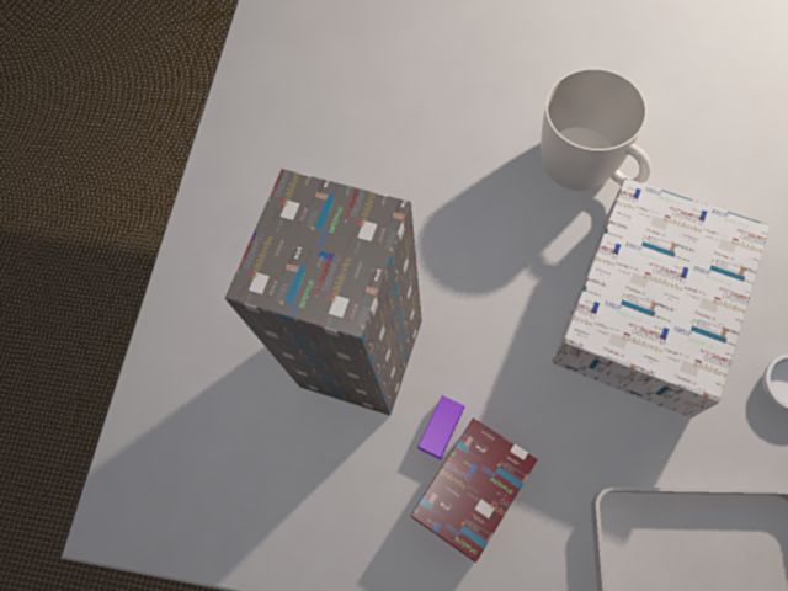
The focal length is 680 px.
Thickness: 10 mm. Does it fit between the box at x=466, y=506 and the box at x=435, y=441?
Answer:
no
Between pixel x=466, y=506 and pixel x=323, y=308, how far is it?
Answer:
approx. 239 mm
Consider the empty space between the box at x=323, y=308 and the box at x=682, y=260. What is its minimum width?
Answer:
approx. 124 mm
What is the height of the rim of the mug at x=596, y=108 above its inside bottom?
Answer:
approx. 81 mm
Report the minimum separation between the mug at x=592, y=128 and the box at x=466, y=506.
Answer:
approx. 249 mm
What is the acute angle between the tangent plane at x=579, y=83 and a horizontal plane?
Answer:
approx. 89°
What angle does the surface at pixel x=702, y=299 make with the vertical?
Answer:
approx. 90°
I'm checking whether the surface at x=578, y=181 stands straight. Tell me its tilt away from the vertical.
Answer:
approx. 9°
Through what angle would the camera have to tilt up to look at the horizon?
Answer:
approx. 69°
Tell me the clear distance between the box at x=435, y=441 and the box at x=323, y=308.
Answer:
approx. 34 mm
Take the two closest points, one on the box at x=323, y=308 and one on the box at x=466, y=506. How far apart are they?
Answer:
approx. 64 mm
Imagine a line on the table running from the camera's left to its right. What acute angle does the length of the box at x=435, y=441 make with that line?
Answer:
approx. 64°
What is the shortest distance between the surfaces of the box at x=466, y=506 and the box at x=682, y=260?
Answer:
approx. 86 mm
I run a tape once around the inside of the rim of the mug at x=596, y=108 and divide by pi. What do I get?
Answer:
approx. 86 mm
